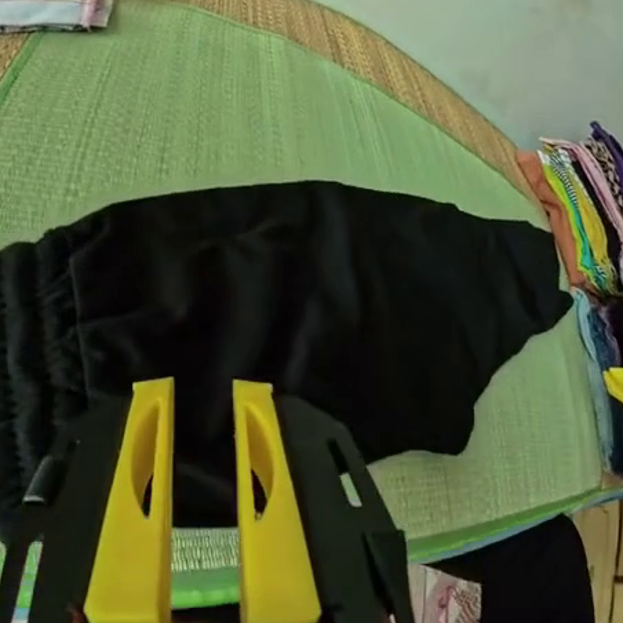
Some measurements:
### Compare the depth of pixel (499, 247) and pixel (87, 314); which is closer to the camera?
Pixel (87, 314).

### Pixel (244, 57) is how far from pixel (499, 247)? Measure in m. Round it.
0.66 meters.

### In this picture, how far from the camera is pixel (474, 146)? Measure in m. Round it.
1.17 meters.

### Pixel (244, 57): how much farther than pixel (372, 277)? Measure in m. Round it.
0.11 meters.

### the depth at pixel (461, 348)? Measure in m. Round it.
0.63 meters.

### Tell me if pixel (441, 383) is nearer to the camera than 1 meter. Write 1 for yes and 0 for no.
1

